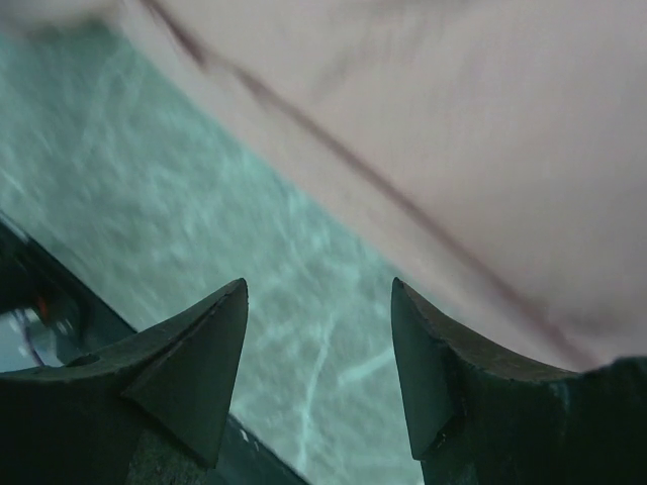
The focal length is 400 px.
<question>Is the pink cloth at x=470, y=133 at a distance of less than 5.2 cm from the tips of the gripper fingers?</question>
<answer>no</answer>
